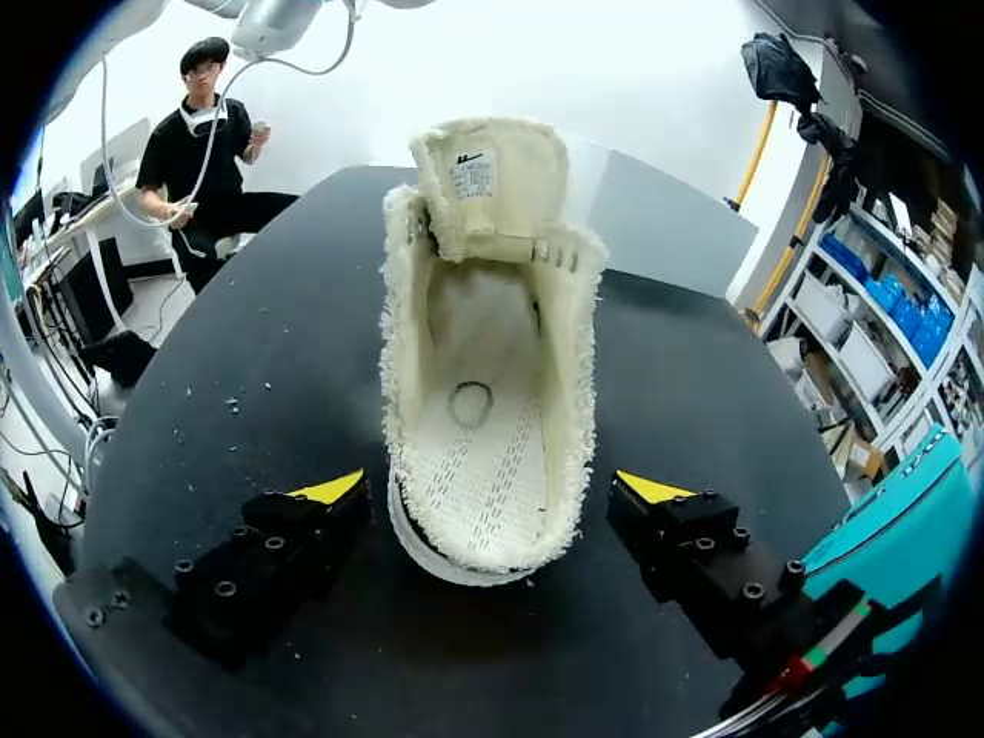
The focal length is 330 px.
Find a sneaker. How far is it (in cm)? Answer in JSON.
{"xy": [485, 354], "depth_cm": 19.5}
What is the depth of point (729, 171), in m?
1.11
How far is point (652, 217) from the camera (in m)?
0.32
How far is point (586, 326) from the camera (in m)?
0.12
